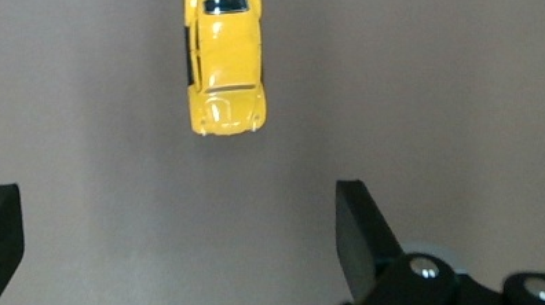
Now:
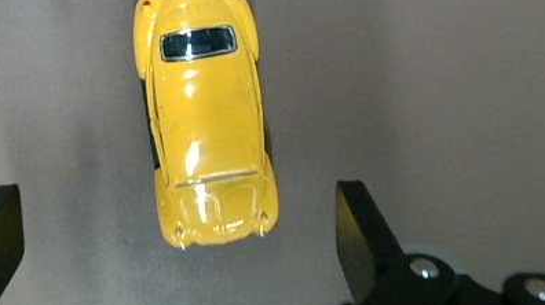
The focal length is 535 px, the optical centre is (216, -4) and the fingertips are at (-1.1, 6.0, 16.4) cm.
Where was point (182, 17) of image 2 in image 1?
out of view
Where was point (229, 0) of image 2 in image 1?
out of view
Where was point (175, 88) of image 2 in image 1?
[208, 32]
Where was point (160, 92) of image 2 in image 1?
[199, 33]
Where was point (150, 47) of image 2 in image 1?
[195, 6]
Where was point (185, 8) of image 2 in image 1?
out of view
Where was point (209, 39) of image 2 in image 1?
[231, 2]
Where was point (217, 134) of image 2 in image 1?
[232, 62]
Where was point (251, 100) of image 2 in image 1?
[254, 42]
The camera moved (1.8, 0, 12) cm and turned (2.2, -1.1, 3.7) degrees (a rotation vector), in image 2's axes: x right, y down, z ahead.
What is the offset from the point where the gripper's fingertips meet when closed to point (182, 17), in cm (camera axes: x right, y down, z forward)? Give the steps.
Match in image 1: out of view, so can't triangulate
Estimated depth ~ 19.4 cm
Right of the camera = (x - centre x) * depth / focal length = (182 - 216) * 19.4 / 535 = -1.2 cm
Down from the camera = (y - centre y) * depth / focal length = (17 - (-4)) * 19.4 / 535 = 0.8 cm
From the fingertips = (right, down, depth) - fingertips = (-1.2, 0.8, 19.4) - (-1.1, 6.0, 16.4) = (-0.1, -5.2, 3.0) cm
Between the fingers? no
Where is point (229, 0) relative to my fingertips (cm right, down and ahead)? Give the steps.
Match in image 1: out of view, so can't triangulate
Estimated depth ~ 20.2 cm
Right of the camera = (x - centre x) * depth / focal length = (229 - 216) * 20.2 / 535 = 0.5 cm
Down from the camera = (y - centre y) * depth / focal length = (0 - (-4)) * 20.2 / 535 = 0.2 cm
From the fingertips = (right, down, depth) - fingertips = (0.5, 0.2, 20.2) - (-1.1, 6.0, 16.4) = (1.6, -5.8, 3.8) cm
Between the fingers? no
